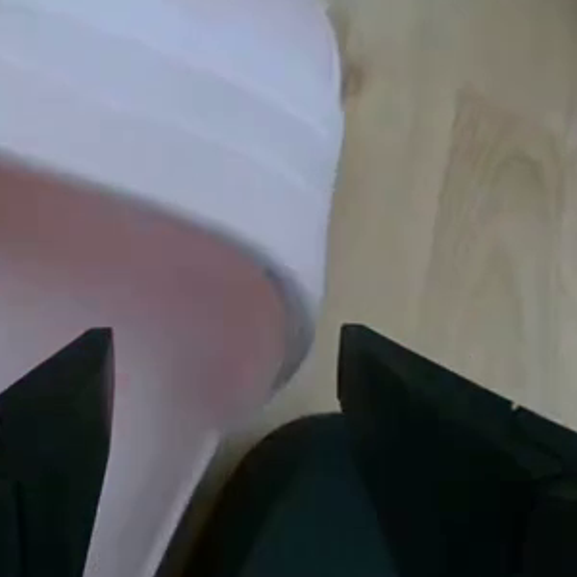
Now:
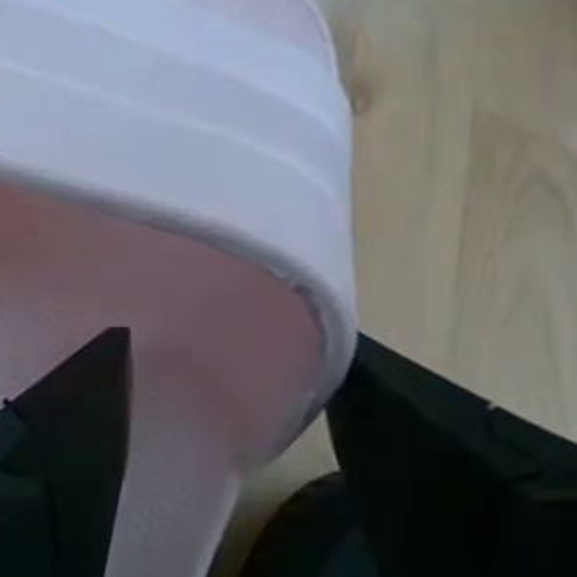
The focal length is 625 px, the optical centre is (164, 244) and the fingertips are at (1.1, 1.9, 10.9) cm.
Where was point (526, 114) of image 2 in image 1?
[511, 94]
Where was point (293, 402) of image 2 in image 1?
[263, 372]
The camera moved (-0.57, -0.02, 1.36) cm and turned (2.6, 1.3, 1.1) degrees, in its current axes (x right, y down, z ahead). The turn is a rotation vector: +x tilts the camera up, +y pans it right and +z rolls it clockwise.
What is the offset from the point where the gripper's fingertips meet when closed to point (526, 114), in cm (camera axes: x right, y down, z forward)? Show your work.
Same point in image 1: (511, 94)
Lens distortion: small
Corrected for the turn = (511, 94) rotated by (-2.6, -1.3, -1.1) degrees = (487, 119)
Shift in x = 487 - 526 = -39 px
Pixels from centre = 487 - 164 = 323 px
Depth = (focal length * move right - pixels from centre * move ahead) / shift = (625 * (-0.57) - 323 * 1.36) / (-39) = (-356.25 - 439.28) / (-39) = -795.53 / (-39) = 20.4 cm
Right of the camera = (x - centre x) * depth / focal length = (526 - 164) * 20.4 / 625 = 11.8 cm
Down from the camera = (y - centre y) * depth / focal length = (114 - 244) * 20.4 / 625 = -4.2 cm
From the fingertips = (right, down, depth) - fingertips = (11.8, -4.2, 20.4) - (1.1, 1.9, 10.9) = (10.7, -6.1, 9.5) cm
Is that point where the fingertips would close? no
